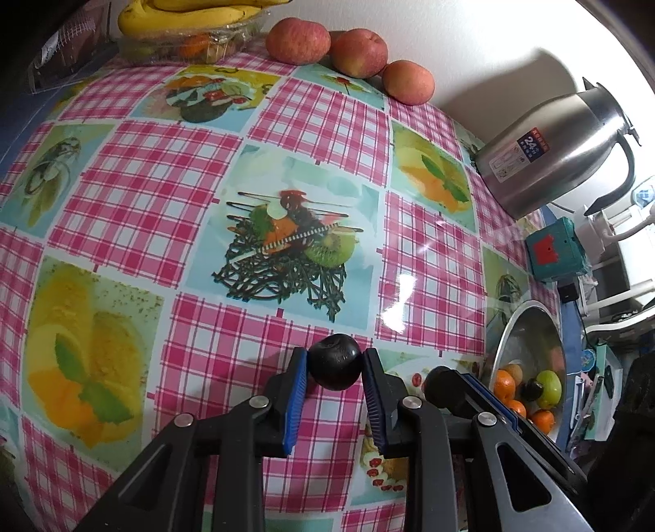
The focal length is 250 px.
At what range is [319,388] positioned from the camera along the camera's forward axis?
0.447 feet

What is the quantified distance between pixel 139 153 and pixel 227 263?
0.386ft

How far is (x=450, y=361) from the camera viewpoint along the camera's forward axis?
175mm

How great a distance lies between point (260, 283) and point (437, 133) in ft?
0.984

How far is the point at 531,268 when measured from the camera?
0.903 ft

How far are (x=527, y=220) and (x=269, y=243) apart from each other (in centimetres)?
41.6

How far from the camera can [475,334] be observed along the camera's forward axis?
0.193 meters

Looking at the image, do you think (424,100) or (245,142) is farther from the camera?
(424,100)

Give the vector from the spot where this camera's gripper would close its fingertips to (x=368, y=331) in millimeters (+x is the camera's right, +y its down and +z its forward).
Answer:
(23, -8, 25)

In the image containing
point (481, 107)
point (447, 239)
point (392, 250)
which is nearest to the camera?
point (392, 250)

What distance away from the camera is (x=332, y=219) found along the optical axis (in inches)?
6.58

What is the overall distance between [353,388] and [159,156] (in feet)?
0.678

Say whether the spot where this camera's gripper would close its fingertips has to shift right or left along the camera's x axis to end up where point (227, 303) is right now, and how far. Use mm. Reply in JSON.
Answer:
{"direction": "left", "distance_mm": 57}

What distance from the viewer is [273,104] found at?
0.175 m

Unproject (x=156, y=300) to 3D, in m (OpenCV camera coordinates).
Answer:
(-0.096, 0.007, 0.114)

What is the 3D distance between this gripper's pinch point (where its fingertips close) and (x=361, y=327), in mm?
32

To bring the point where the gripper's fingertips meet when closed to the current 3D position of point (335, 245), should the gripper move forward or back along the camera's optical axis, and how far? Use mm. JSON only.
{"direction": "forward", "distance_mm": 32}

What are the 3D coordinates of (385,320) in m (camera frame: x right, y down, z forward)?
(0.036, 0.021, 0.163)

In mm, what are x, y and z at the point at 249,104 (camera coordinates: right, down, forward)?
(-72, -160, 166)

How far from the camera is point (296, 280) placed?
147 mm

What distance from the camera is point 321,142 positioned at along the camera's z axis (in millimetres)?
182

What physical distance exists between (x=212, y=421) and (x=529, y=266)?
1.276ft

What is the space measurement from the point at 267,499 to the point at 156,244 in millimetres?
163

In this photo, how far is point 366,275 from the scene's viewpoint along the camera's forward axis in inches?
6.52

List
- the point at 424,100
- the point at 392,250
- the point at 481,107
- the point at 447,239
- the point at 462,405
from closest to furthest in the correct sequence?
1. the point at 462,405
2. the point at 392,250
3. the point at 447,239
4. the point at 424,100
5. the point at 481,107

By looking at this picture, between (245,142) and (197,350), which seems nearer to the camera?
(197,350)

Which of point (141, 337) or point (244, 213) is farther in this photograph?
point (244, 213)
